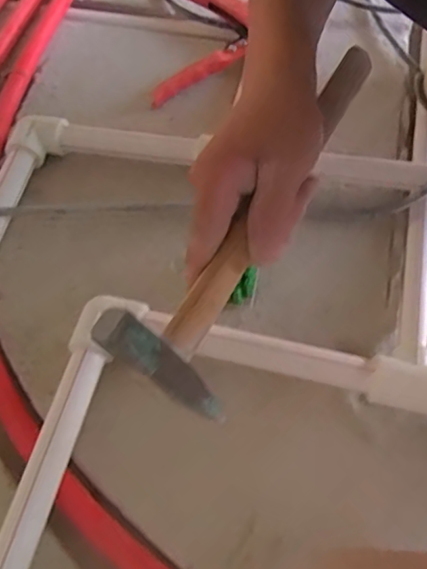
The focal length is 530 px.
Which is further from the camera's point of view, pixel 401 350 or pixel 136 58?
pixel 136 58

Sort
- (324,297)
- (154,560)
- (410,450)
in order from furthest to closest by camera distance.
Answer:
(324,297)
(410,450)
(154,560)

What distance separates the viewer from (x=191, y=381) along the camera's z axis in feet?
1.008

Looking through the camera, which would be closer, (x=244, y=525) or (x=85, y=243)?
(x=244, y=525)

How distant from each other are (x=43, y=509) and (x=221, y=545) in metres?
0.121

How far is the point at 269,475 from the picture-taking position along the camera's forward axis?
37.6cm

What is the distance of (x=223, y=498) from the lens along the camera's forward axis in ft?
1.211

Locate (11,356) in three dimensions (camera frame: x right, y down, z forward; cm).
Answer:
(-16.1, 5.7, 42.6)

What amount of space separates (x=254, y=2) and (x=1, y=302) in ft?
1.028

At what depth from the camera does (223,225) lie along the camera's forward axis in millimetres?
324

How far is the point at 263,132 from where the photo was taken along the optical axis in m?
0.312

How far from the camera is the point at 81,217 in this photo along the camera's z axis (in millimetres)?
470

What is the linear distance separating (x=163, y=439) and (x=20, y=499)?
0.101m

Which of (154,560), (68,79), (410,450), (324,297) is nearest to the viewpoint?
(154,560)

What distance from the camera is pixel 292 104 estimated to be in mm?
321

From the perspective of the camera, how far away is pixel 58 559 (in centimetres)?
34.9

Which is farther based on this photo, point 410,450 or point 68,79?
point 68,79

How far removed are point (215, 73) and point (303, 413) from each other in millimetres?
368

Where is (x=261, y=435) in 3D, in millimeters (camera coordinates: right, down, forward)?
(36, 111, 388)

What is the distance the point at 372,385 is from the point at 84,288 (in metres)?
0.250

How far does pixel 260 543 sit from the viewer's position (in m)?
0.355

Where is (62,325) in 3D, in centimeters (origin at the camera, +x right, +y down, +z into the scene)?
(-12.7, 3.4, 44.7)

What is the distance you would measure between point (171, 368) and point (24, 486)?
0.147m
